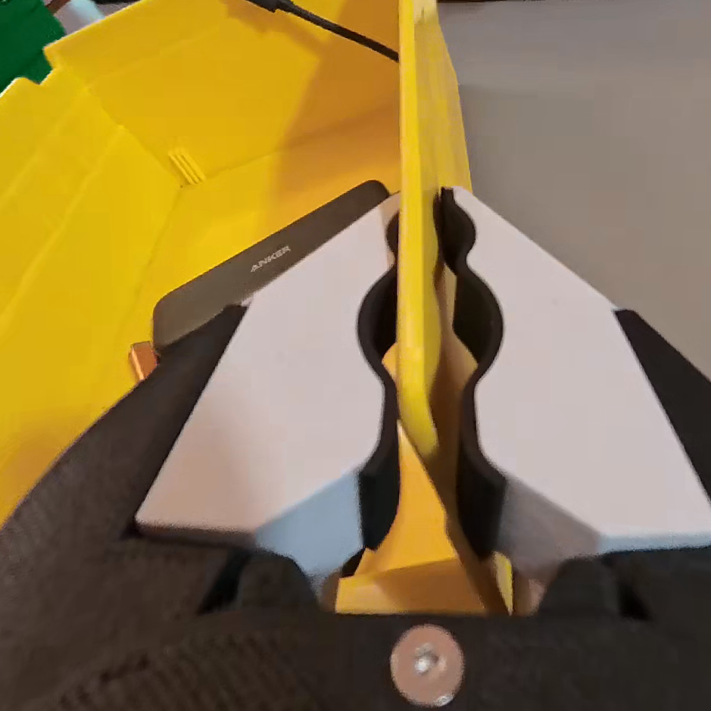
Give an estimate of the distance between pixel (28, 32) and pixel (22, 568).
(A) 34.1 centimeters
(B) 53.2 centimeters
B
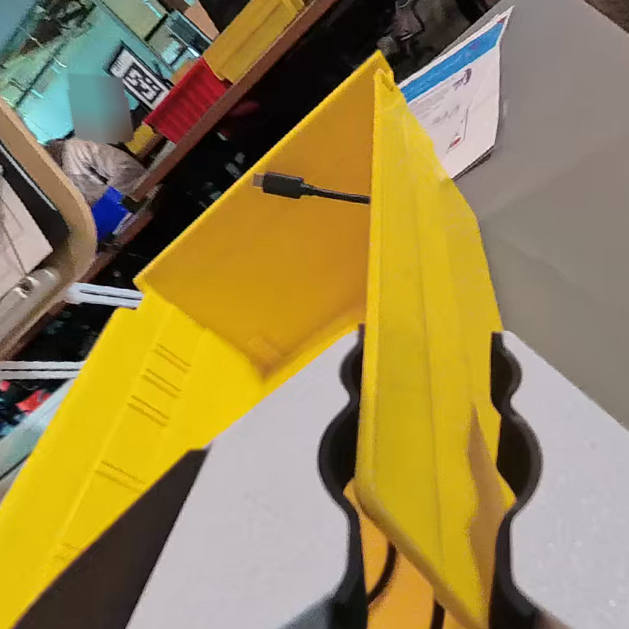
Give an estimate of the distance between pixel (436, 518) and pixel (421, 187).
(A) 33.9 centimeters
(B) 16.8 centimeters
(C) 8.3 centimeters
B
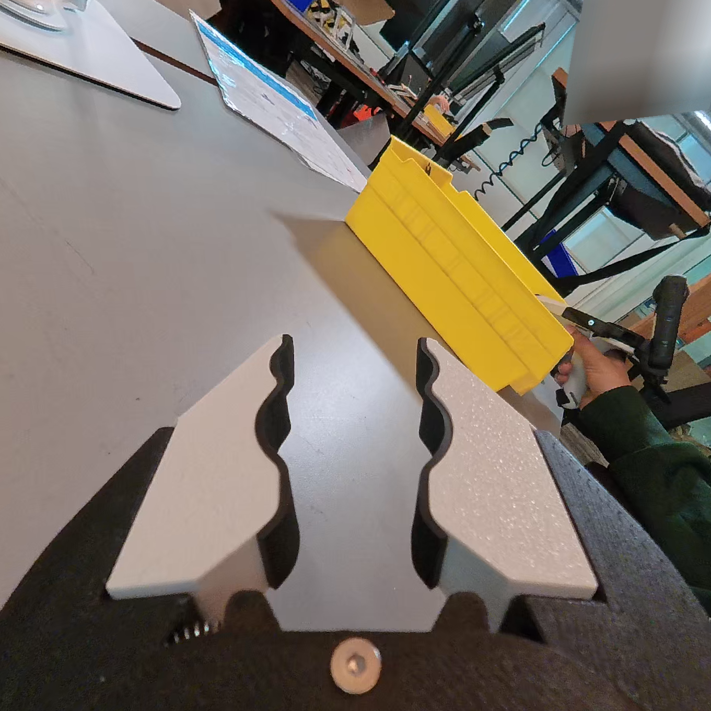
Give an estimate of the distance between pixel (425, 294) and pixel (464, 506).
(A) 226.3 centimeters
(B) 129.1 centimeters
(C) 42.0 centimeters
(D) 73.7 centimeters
C
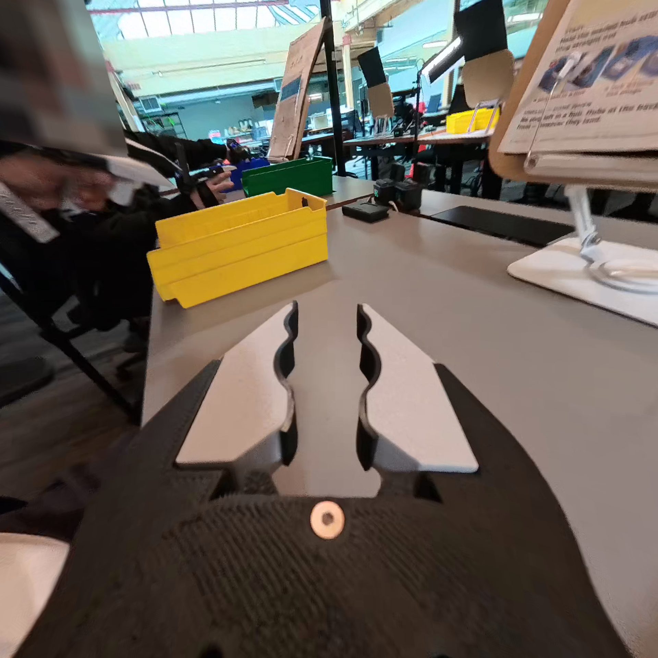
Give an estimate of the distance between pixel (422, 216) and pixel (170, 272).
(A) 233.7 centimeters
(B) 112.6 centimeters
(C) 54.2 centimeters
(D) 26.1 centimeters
C
